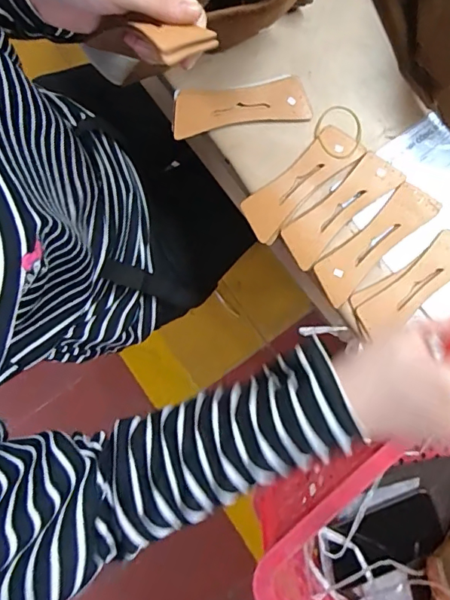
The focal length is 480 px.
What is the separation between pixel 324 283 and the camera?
438 millimetres

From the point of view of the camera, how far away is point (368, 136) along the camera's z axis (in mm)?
431

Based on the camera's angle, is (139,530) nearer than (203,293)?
Yes

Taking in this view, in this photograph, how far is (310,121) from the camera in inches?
16.99

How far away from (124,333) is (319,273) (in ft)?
0.826

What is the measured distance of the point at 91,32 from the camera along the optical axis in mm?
334

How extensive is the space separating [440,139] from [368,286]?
15.8 centimetres

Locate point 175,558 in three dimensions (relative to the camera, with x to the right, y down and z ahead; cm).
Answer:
(-11.0, 58.7, 128.6)

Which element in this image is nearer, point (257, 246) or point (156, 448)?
point (156, 448)

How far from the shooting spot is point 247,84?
0.431m

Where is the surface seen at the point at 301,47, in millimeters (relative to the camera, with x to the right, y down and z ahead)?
(74, -247, 427)

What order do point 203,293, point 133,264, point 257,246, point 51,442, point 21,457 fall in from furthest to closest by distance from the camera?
1. point 257,246
2. point 203,293
3. point 133,264
4. point 51,442
5. point 21,457

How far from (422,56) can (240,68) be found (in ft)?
0.565

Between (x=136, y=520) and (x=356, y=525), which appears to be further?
(x=356, y=525)

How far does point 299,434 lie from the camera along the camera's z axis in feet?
1.192

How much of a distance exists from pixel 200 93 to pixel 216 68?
3.1cm

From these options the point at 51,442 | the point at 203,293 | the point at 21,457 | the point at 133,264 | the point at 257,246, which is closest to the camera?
the point at 21,457

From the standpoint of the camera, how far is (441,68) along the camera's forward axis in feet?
1.283

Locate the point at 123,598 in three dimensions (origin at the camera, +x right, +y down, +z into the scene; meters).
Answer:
(-0.232, 0.684, 1.319)

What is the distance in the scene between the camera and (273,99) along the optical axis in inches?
16.87

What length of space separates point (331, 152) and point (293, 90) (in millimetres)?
71

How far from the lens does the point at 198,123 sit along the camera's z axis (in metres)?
0.432

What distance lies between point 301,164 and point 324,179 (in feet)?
0.085
